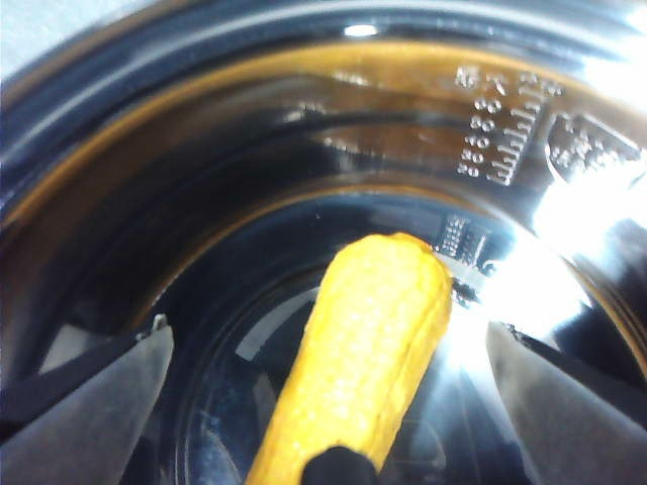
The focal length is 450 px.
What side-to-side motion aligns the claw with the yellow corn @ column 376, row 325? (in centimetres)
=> 1.2 cm to the right
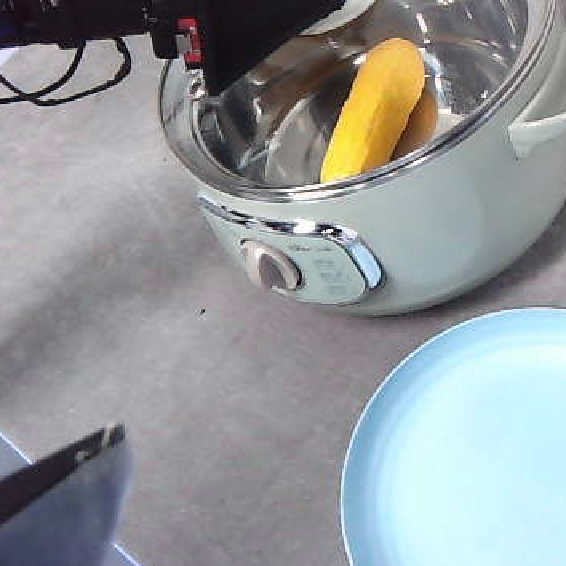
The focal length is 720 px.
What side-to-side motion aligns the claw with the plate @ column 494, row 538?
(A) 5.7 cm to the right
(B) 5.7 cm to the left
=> (A)
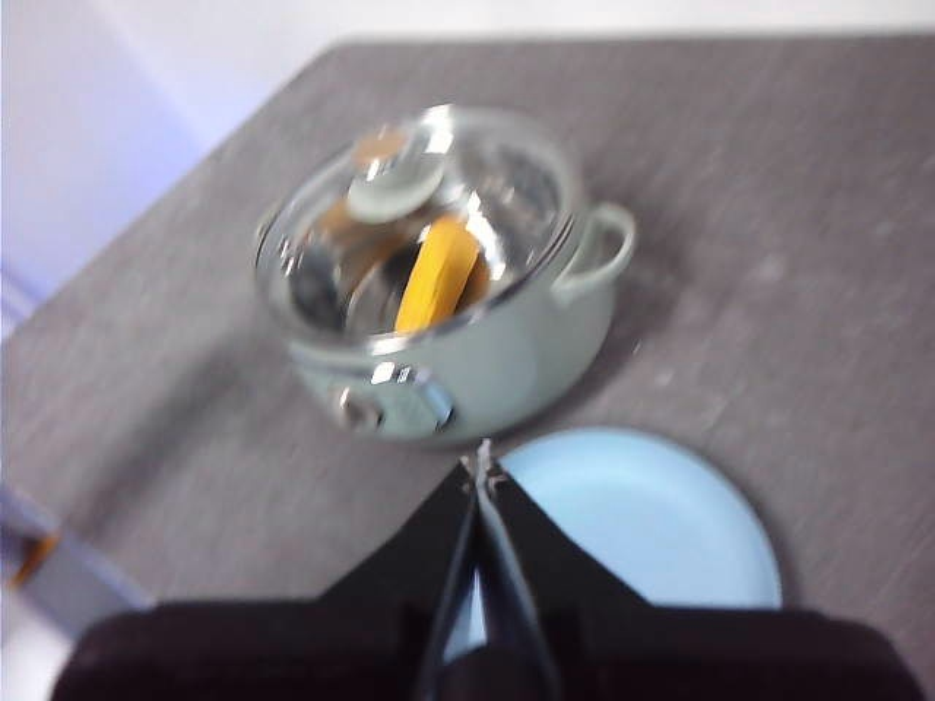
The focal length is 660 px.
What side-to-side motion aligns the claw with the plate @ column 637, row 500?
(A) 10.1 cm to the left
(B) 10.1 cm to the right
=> (B)
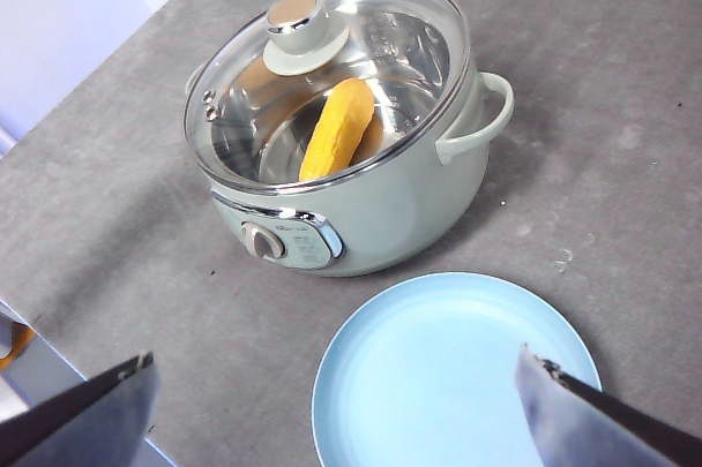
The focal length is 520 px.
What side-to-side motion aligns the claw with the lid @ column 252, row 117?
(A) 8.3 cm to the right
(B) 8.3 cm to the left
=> (B)
